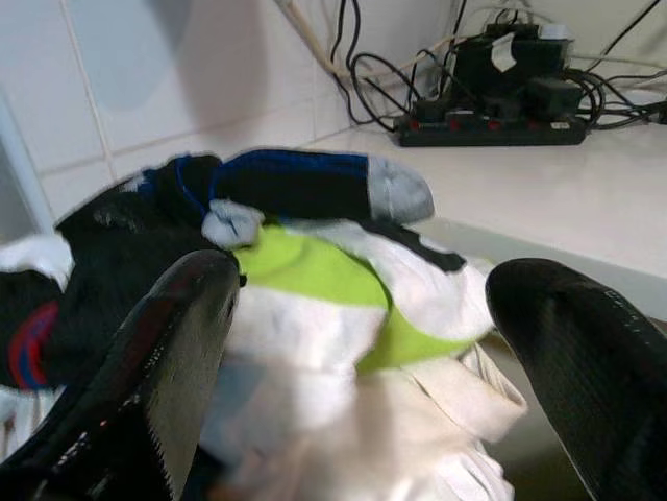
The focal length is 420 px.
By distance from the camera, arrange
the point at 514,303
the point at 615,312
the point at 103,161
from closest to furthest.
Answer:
the point at 615,312, the point at 514,303, the point at 103,161

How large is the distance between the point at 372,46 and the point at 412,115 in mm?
112

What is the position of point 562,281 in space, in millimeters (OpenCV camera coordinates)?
(45, 7, 80)

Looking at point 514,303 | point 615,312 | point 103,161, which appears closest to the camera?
point 615,312

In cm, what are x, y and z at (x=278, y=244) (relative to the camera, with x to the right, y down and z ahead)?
(-2.8, 0.1, 22.8)

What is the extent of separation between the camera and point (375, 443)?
0.20 metres

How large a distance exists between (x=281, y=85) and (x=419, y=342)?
14.97 inches

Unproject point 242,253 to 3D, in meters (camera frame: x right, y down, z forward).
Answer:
(-0.046, 0.005, 0.222)

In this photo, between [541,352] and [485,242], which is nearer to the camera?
[541,352]

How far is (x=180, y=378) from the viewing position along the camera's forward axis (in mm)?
70

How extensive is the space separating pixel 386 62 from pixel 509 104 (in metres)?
0.18

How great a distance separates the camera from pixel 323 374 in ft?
0.58

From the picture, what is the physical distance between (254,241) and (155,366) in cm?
16.7

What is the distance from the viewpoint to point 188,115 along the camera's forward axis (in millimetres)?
413

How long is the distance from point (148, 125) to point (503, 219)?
13.35 inches

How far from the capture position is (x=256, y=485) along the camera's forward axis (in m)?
0.17

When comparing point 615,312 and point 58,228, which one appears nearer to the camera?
point 615,312

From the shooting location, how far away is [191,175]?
0.25 m

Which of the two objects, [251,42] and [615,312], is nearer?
[615,312]

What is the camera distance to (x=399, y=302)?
209 millimetres

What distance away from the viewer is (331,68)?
54.4 cm

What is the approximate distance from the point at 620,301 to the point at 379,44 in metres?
0.60

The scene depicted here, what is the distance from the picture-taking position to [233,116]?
0.46 m
